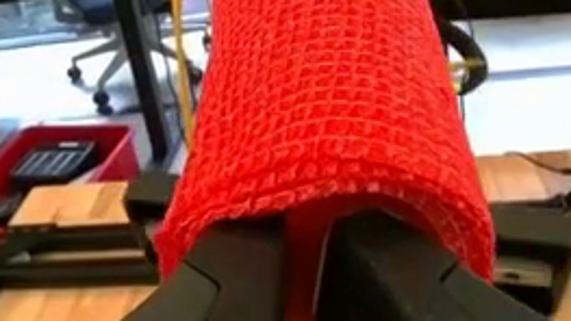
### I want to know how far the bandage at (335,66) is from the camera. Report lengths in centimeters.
approx. 10.3 cm

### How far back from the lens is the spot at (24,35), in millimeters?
approx. 3430 mm

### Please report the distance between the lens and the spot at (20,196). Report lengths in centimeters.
approx. 210.9 cm

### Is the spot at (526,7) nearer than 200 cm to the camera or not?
yes

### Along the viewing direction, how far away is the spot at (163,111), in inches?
approx. 95.1 in

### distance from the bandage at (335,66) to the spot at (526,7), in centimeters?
approx. 84.1 cm

